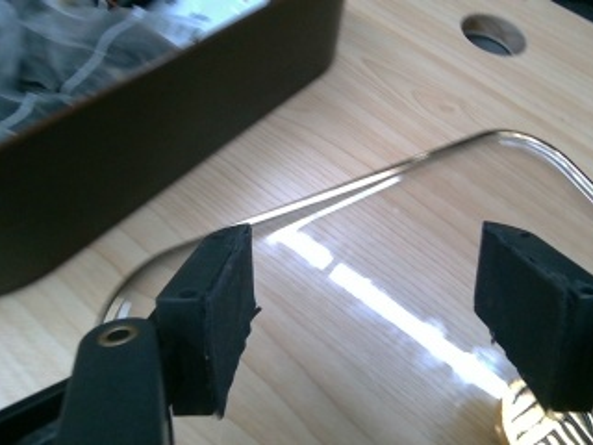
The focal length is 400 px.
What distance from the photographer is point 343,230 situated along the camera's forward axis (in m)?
0.19

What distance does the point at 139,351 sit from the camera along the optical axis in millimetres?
63

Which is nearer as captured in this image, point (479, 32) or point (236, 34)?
point (236, 34)

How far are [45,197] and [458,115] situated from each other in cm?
21.1

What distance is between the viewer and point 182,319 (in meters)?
0.07

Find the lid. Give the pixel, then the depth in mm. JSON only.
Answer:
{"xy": [532, 186], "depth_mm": 210}

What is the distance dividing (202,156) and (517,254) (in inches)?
6.01

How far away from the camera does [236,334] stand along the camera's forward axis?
8.4 centimetres

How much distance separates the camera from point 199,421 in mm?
143

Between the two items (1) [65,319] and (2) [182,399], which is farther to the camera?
(1) [65,319]

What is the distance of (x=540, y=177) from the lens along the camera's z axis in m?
0.21

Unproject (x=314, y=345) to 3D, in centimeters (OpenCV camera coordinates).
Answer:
(0.7, 4.9, 15.9)

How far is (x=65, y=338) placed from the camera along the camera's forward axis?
0.507 feet

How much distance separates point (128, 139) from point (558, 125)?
24.3 centimetres

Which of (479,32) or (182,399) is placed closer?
(182,399)

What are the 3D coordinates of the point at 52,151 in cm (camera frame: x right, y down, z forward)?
(-7.6, -2.2, 13.3)

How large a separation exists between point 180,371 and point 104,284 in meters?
0.11

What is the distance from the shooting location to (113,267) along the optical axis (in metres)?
0.17
